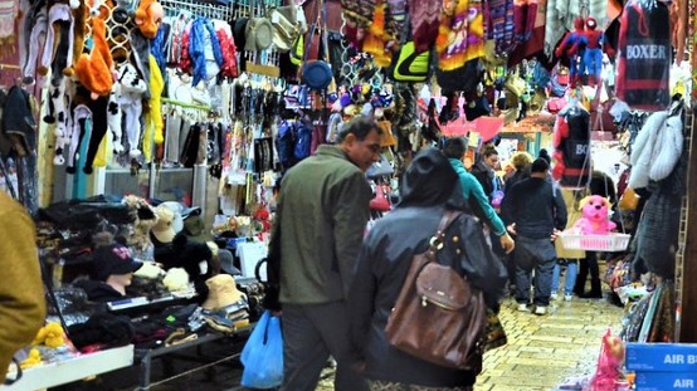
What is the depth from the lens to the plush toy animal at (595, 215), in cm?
698.4
